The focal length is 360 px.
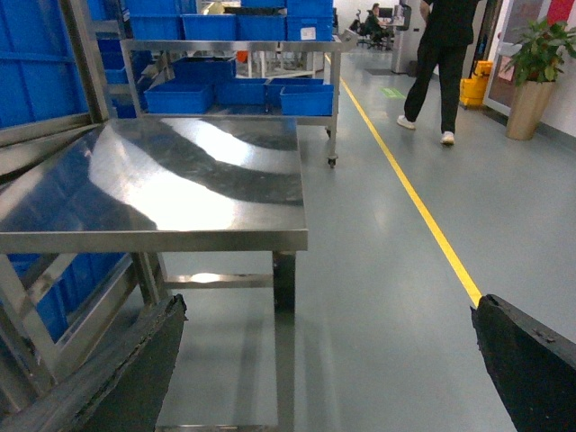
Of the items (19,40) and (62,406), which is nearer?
(62,406)

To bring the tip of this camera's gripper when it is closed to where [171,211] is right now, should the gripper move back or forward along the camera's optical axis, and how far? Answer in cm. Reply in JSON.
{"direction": "forward", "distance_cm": 48.4}

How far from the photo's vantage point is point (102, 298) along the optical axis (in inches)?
44.03

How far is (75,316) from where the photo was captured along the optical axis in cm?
103.5

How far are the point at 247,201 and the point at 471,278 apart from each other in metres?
1.410

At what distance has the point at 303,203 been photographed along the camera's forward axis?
1.976 ft

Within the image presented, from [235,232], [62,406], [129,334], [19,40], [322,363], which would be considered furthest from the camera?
[322,363]

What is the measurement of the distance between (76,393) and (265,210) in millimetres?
525

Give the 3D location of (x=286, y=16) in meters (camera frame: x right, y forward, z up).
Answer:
(-0.060, 2.447, 1.404)

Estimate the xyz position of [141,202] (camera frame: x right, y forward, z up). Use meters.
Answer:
(-0.260, 0.612, 0.035)

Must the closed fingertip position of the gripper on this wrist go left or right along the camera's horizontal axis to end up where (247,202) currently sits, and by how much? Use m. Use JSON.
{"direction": "left", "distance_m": 0.091}

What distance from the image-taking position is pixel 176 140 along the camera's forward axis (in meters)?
0.898

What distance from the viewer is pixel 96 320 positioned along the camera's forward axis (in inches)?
42.61

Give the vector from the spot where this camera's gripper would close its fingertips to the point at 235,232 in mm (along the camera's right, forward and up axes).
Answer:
(-97, 430, 9)

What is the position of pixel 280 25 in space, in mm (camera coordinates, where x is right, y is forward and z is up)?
(-103, 2469, 1355)

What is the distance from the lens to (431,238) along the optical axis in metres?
1.968

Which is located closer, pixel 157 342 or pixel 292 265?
pixel 157 342

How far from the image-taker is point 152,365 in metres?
0.081

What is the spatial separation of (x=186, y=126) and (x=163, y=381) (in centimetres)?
99.9

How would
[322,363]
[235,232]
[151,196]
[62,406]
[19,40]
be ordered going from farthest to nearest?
[322,363], [19,40], [151,196], [235,232], [62,406]

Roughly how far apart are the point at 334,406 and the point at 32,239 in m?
0.954

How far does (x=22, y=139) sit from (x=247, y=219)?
1.903 feet

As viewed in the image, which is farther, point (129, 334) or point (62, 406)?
point (129, 334)

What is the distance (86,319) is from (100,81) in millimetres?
669

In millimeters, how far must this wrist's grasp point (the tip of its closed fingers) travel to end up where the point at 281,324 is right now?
566

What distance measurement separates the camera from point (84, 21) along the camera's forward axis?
0.913 m

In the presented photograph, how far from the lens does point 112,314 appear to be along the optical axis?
3.837ft
